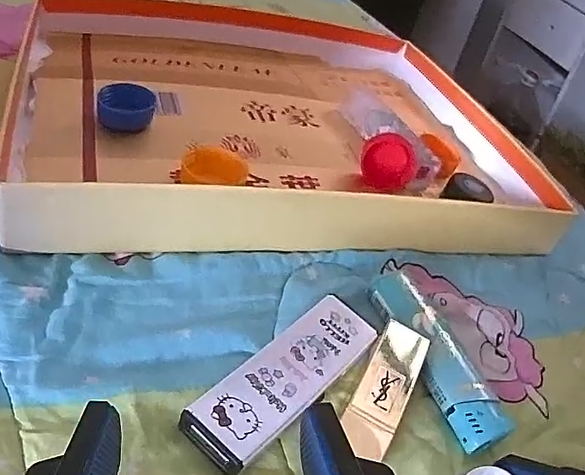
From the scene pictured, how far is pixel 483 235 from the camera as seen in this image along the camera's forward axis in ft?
0.862

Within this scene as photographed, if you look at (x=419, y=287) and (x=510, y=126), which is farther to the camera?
(x=510, y=126)

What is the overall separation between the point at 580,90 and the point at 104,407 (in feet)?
5.151

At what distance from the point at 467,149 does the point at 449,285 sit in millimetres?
158

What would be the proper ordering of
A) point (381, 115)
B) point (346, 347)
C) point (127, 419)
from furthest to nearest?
point (381, 115) > point (346, 347) > point (127, 419)

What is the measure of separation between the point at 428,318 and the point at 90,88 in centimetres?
21.5

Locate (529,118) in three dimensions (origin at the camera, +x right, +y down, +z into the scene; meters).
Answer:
(0.765, -0.384, 1.550)

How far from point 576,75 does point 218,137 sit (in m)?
1.379

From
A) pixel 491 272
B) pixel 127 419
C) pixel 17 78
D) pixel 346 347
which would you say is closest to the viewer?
pixel 127 419

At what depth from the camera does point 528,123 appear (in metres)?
1.551

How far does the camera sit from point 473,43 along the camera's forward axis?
184.5 cm

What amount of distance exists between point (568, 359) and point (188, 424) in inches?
7.51

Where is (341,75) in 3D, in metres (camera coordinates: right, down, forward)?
(0.041, -0.126, 0.402)

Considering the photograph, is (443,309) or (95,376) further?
(443,309)

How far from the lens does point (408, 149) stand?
0.917 ft

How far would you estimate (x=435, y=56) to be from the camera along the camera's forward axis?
2.398 metres

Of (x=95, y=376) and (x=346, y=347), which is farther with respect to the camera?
(x=346, y=347)

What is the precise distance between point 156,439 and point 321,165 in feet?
0.594

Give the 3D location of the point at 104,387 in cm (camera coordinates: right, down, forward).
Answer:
(-5.8, 4.6, 15.2)

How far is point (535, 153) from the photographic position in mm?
1419

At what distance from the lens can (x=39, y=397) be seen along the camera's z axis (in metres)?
0.142

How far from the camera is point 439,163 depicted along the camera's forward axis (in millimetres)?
295

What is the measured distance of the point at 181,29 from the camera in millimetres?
365
